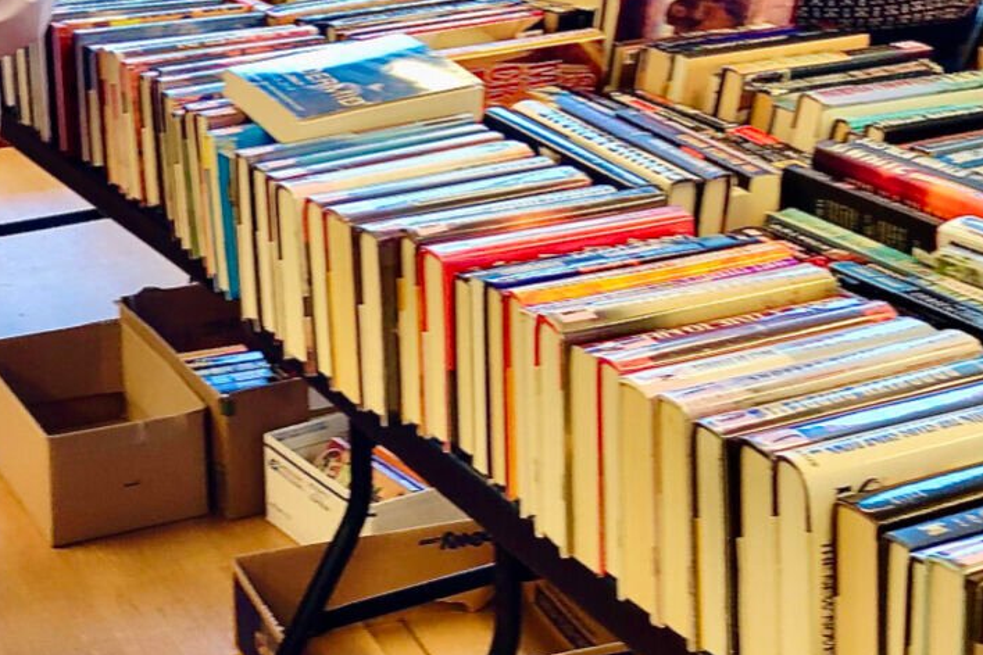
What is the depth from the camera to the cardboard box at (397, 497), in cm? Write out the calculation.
Edges: (267, 520), (443, 496)
Real size across the view ≈ 28.6 cm
Apparent size = √((443 − 267)² + (520 − 496)²) = 178 px
Focal length ≈ 1850 px
Distance from the camera = focal length × real size / apparent size = 1850 × 28.6 / 178 = 297.2 cm
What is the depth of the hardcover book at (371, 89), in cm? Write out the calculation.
Edges: (233, 104), (468, 71)
Real size across the view ≈ 26.0 cm
Apparent size = √((468 − 233)² + (104 − 71)²) = 237 px
Distance from the camera = focal length × real size / apparent size = 1850 × 26.0 / 237 = 203.0 cm
